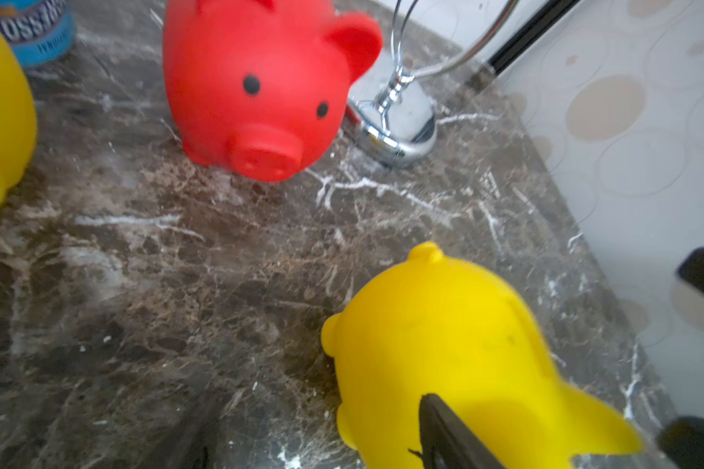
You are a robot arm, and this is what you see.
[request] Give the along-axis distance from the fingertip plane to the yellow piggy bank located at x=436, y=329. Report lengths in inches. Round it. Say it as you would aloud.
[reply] One inch
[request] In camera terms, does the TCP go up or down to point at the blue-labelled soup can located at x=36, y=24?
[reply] Up
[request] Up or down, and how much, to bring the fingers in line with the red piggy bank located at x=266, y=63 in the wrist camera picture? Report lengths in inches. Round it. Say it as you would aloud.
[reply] Up four inches
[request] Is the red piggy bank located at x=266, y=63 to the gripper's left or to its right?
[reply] Left
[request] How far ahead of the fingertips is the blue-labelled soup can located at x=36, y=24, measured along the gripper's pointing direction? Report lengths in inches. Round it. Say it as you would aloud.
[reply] Five inches
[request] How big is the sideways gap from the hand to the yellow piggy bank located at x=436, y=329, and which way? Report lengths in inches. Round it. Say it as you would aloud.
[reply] Right two inches
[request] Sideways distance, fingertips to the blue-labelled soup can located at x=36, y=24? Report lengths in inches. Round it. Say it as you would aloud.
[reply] Left six inches
